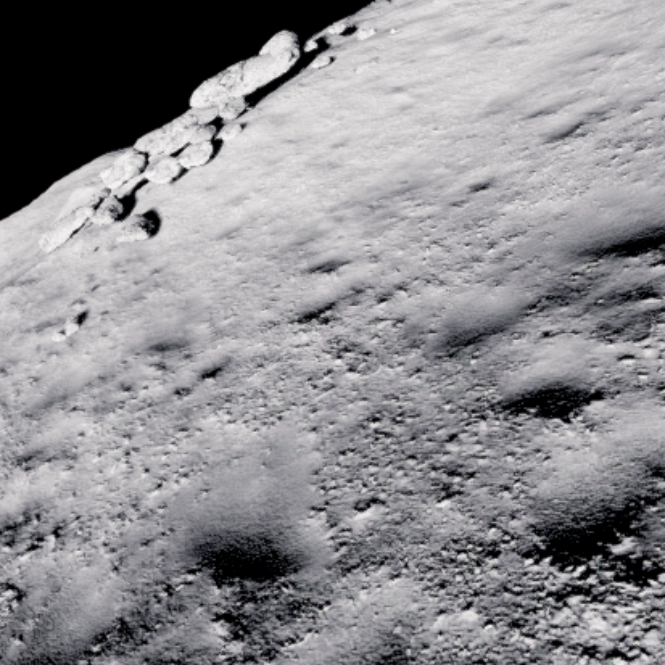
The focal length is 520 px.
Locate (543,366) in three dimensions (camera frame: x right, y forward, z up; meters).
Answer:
(1.58, 3.66, -0.25)

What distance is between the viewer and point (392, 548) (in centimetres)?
309

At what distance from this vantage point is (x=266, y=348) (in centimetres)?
601

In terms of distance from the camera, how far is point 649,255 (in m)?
4.02

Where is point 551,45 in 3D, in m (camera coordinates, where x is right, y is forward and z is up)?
(4.14, 9.35, 5.40)

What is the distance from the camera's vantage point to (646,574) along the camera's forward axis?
221 centimetres

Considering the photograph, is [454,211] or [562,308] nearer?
[562,308]

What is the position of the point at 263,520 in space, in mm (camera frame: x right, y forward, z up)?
(-493, 3906, -1404)

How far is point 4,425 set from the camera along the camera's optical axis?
7495mm

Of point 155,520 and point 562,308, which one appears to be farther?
point 155,520

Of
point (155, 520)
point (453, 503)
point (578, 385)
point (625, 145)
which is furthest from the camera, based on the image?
point (625, 145)

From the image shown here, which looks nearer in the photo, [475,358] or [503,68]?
[475,358]

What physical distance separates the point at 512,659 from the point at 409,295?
12.4 ft

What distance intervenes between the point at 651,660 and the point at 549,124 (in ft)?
22.7

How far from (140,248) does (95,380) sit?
171 inches

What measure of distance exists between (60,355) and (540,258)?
729cm

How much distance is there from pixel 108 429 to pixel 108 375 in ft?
4.16

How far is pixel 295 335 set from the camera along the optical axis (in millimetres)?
5942

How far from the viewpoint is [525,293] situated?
453 cm

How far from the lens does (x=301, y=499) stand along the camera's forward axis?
3.87 m

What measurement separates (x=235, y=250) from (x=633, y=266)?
6.38 metres

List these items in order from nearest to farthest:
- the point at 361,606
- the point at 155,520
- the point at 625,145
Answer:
the point at 361,606 → the point at 155,520 → the point at 625,145

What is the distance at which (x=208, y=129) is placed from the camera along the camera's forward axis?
13.3 m
